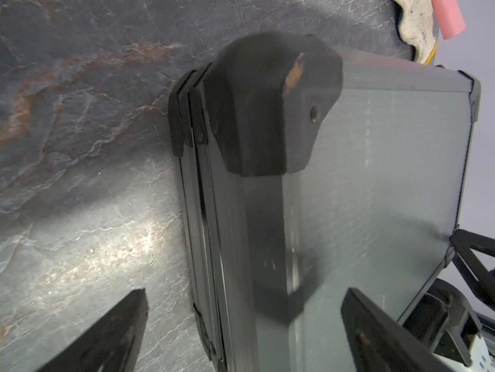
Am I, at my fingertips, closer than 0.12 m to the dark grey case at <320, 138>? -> yes
